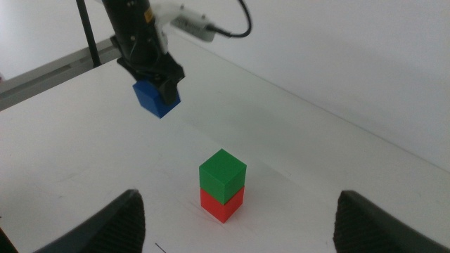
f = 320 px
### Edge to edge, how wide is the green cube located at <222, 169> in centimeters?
6.9 cm.

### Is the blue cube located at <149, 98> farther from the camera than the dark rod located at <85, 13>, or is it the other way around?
The dark rod.

